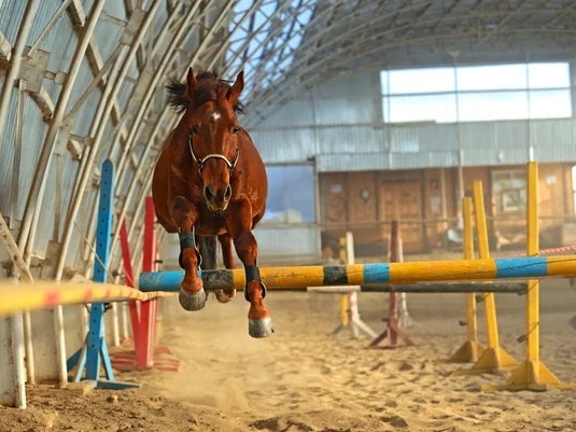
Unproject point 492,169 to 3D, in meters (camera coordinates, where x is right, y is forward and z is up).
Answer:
(8.59, 31.59, 1.94)

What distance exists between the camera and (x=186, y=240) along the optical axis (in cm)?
419

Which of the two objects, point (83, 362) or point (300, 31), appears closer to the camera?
point (83, 362)

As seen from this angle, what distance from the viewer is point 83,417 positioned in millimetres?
5986

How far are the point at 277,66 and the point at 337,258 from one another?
374 inches

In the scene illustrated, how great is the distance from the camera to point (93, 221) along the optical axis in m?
10.8

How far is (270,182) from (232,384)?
885 inches

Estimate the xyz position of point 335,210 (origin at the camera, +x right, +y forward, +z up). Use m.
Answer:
(1.98, 31.38, 0.22)

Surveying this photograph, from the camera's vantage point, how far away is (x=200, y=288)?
13.3 feet

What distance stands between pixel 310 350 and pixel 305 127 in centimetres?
1864

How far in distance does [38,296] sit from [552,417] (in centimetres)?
649

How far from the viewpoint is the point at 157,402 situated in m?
7.02

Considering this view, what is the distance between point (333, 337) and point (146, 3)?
7.99 m

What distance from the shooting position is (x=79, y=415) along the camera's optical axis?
6080 millimetres

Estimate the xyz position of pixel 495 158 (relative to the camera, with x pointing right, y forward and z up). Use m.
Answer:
(8.57, 31.06, 2.35)

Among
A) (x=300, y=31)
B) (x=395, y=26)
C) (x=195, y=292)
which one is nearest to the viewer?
(x=195, y=292)

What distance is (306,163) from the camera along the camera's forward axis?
31.4 meters

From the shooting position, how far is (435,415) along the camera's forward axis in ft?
23.8

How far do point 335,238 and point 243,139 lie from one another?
26.5m

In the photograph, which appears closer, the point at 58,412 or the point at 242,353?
the point at 58,412

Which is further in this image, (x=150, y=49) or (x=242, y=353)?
(x=242, y=353)

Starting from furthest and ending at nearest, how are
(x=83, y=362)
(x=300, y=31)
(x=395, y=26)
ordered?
(x=395, y=26), (x=300, y=31), (x=83, y=362)

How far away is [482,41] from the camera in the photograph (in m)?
30.4
